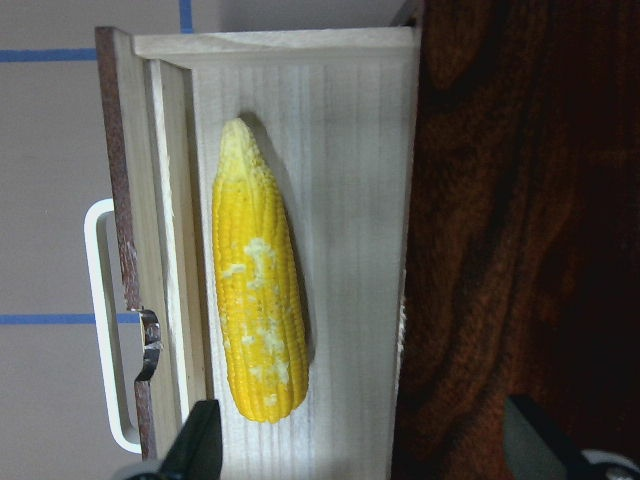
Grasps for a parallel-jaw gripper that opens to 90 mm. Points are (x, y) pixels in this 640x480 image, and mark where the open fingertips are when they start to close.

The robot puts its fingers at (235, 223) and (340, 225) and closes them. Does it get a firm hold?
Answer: No

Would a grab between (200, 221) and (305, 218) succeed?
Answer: Yes

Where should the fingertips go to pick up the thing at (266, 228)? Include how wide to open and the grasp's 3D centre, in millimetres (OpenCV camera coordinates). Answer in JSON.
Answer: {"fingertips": [[202, 271], [313, 261]], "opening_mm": 66, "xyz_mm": [-38, 15, 276]}

